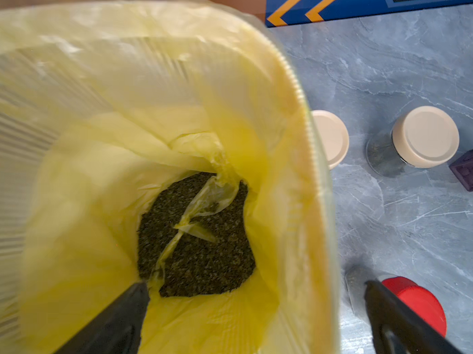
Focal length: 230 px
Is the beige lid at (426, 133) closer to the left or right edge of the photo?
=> Right
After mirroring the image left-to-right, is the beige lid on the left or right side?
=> Left
